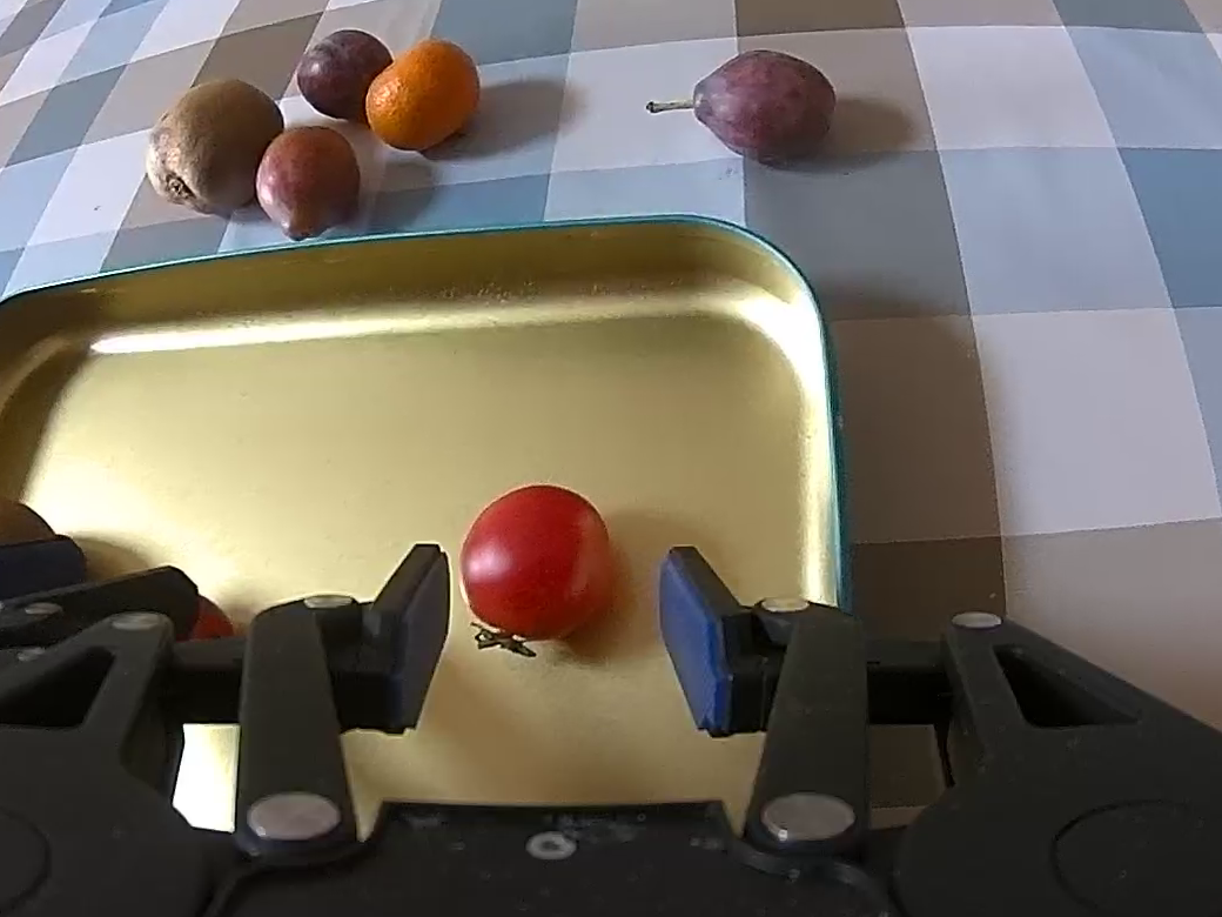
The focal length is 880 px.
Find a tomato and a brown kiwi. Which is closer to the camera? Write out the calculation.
Tomato: pixel (536, 554), depth ≈ 18.6 cm
Brown kiwi: pixel (210, 140), depth ≈ 28.6 cm
Depths: 18.6 < 28.6
Closer: tomato
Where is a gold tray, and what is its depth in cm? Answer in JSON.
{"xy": [269, 421], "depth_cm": 25.6}
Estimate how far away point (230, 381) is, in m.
0.267
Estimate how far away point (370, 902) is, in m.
0.048
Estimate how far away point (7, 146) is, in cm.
41.4
